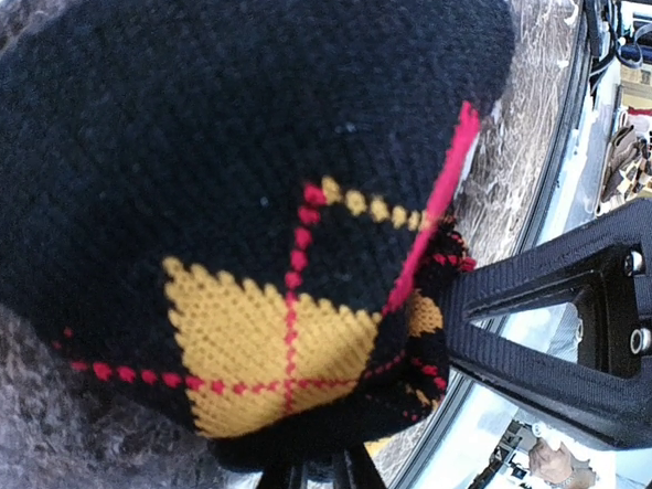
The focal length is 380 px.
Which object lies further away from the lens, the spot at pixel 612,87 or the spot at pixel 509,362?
the spot at pixel 612,87
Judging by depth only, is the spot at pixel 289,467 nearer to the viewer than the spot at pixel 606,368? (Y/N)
Y
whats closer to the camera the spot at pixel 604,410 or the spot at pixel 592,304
the spot at pixel 604,410
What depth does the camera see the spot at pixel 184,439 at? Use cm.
6.8 cm
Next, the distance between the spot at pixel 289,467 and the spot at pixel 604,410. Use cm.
7.3 cm
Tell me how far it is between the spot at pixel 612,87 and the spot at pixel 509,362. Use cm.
61.1 cm
